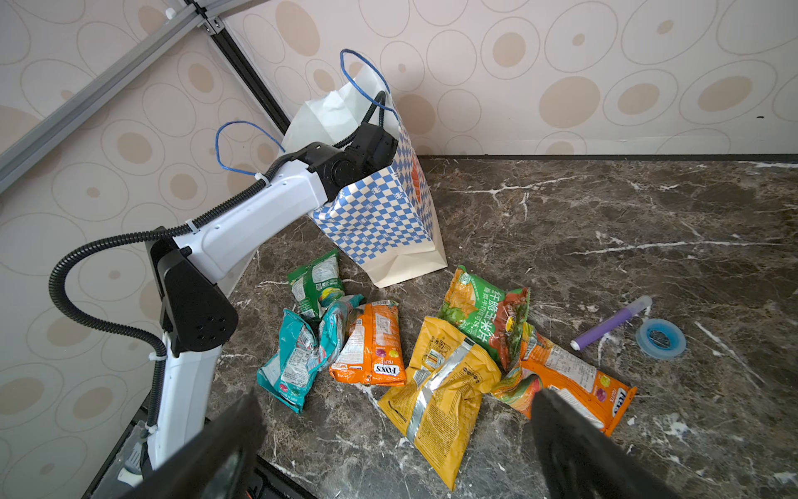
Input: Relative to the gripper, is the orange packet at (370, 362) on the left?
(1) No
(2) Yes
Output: (2)
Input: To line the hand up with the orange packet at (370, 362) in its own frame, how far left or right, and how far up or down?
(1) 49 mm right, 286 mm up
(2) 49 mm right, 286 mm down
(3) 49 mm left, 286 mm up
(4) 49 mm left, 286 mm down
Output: (4)
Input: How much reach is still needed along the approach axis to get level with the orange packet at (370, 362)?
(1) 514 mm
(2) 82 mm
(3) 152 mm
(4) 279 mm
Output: (4)
